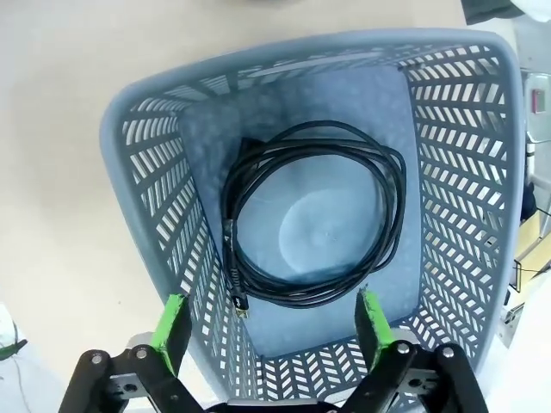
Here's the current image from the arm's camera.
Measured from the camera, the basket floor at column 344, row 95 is 9.5 inches away.
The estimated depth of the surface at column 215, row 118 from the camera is 9.3 inches.
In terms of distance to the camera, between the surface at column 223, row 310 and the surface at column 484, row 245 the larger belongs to the surface at column 223, row 310.
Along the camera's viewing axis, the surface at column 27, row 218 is 9.5 inches out.
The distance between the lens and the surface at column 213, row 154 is 9.7 inches.
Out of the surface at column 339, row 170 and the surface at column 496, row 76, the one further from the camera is the surface at column 339, row 170.
